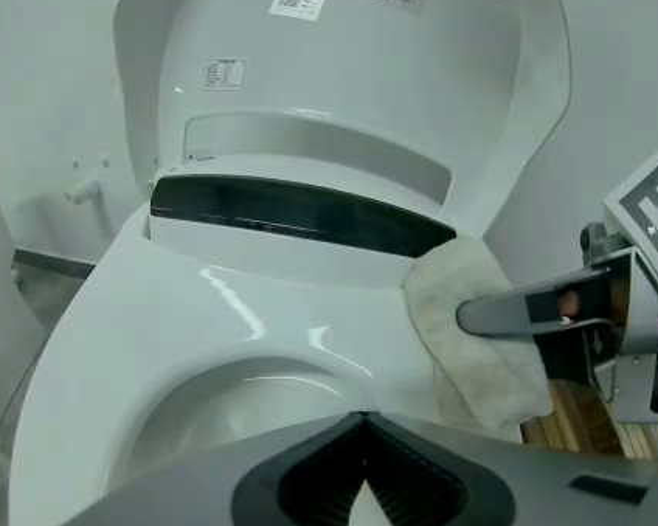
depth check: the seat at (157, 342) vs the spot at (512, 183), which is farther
spot at (512, 183)
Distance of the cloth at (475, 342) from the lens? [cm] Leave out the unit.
14.9
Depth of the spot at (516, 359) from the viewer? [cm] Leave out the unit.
12.9
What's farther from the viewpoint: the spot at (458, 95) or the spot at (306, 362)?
spot at (458, 95)
